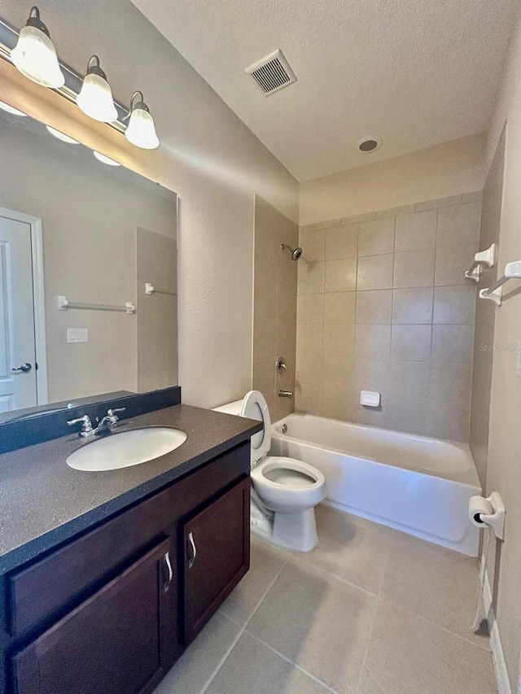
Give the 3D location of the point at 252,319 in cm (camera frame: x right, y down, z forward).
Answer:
(-6, -21, 213)

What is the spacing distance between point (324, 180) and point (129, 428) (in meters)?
2.61

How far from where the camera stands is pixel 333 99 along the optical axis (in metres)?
1.73

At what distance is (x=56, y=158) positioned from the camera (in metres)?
1.06

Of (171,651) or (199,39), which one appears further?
(199,39)

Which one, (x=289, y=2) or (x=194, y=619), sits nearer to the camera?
(x=194, y=619)

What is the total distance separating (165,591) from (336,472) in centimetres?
136

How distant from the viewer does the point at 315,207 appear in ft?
8.71

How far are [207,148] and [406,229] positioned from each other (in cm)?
161

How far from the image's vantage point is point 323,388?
8.77 feet

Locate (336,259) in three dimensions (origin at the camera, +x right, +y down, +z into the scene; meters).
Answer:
(0.69, -0.79, 2.56)

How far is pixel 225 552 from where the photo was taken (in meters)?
1.12

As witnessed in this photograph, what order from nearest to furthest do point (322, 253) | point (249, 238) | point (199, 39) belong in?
point (199, 39) < point (249, 238) < point (322, 253)

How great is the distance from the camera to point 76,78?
1018 mm

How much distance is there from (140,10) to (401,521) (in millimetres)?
2986

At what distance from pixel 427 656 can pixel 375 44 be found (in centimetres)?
269

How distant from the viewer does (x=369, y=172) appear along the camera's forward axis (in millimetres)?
2387

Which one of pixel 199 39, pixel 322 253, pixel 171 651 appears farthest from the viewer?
pixel 322 253

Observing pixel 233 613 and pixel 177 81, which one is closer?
pixel 233 613

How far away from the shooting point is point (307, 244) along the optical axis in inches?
107

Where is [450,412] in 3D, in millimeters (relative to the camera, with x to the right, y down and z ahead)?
(1446, 495, 2146)

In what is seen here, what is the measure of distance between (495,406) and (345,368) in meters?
1.26

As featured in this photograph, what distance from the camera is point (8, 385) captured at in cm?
96
